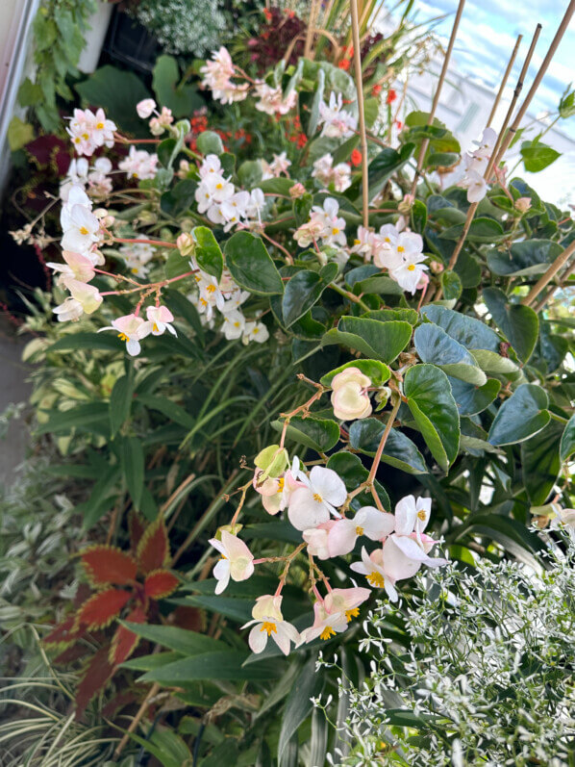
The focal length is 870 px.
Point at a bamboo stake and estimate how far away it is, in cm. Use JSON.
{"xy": [495, 149], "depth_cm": 84.5}
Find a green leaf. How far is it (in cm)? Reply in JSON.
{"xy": [434, 411], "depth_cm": 71.6}
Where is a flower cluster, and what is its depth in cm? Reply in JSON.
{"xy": [478, 166], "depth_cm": 88.8}
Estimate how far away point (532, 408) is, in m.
0.82
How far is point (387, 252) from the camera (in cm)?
86.2
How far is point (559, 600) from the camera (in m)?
0.72
